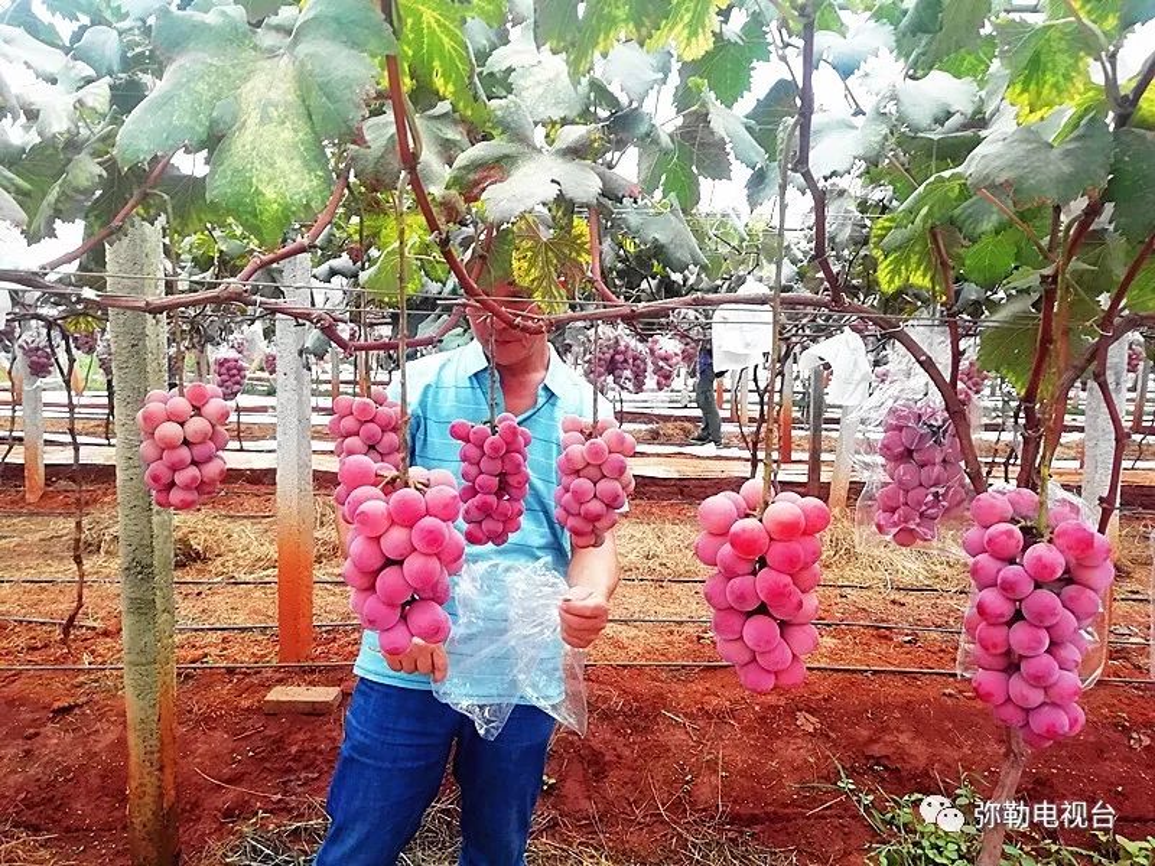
**Question:** Estimate the physical length of the blue striped polo shirt from the picture.
**Answer:** About 62 centimeters.

**Question:** How far into the scene is the blue striped polo shirt, counting from the camera?
**Answer:** About 186 centimeters.

